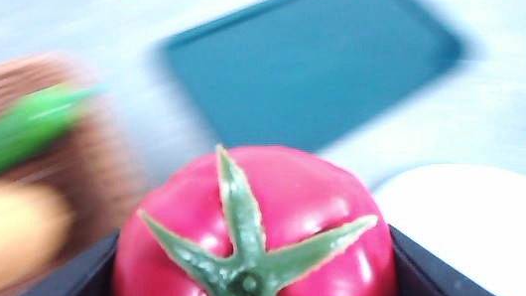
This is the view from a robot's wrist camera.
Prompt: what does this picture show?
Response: a close-up of a red tomato with green leaves on top, with a dark teal board, a white rounded item and a brown container blurred behind it.

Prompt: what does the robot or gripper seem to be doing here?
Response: it seems to be holding or picking up a red tomato.

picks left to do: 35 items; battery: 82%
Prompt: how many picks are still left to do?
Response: 35 items

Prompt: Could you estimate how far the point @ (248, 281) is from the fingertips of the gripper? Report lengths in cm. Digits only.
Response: 2.3

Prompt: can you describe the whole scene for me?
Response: a shiny red tomato with a green star-shaped top fills the bottom middle of the view, right up close to the camera. behind it, out of focus, there's a dark teal rectangular board or tray on a pale surface, with something white and rounded on the right. on the left is a blurry brown container with a green item and a yellow-orange item in it.

